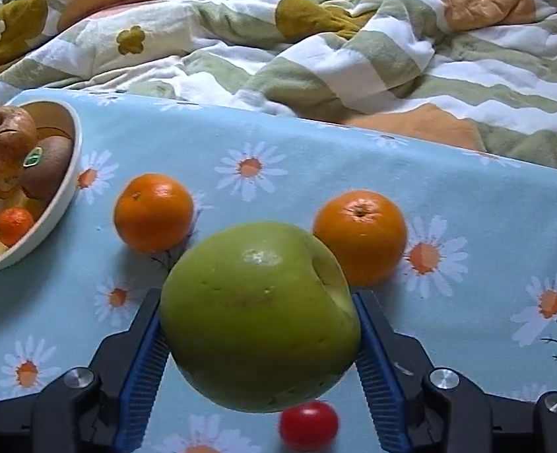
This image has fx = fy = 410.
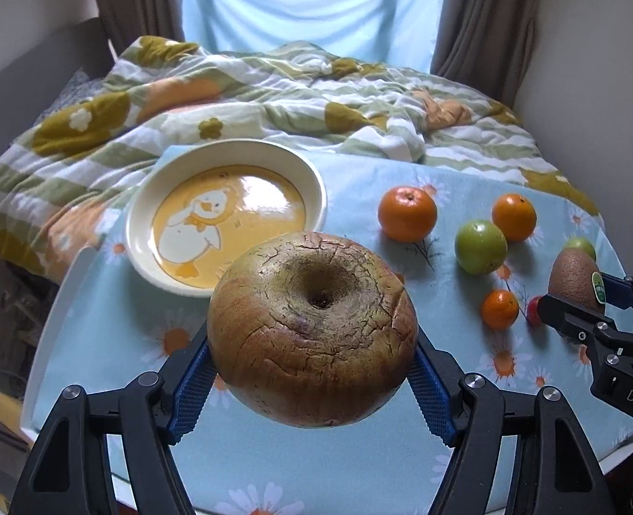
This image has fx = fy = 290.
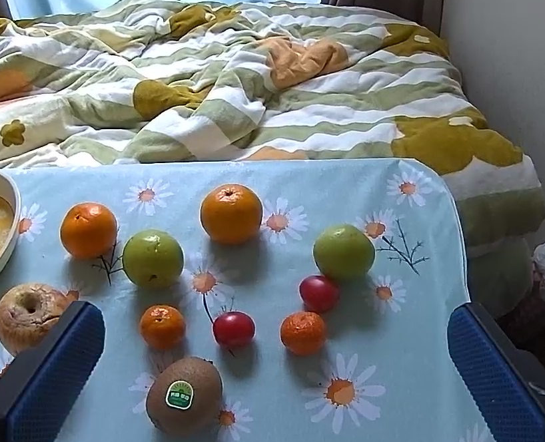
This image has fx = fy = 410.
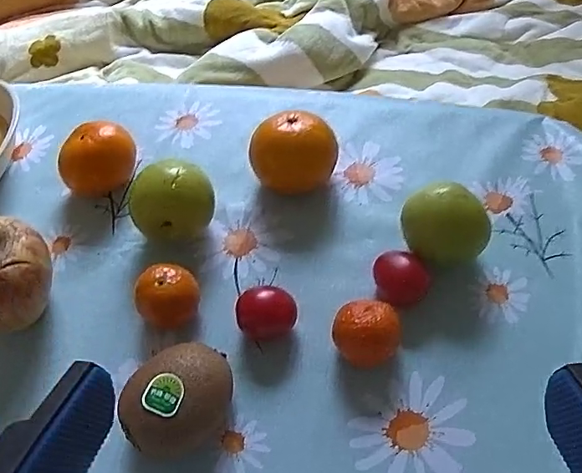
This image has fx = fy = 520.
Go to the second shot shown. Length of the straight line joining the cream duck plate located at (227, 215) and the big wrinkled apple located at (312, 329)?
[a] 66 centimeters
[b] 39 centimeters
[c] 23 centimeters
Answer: c
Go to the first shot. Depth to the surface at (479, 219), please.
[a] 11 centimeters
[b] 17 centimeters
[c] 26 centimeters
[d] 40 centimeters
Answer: c
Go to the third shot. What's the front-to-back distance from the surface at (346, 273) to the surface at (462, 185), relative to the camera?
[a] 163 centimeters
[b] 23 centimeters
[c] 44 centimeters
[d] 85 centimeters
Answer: b
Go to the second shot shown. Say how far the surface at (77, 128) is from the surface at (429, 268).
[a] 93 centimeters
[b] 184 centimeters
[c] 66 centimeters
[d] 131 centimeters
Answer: a
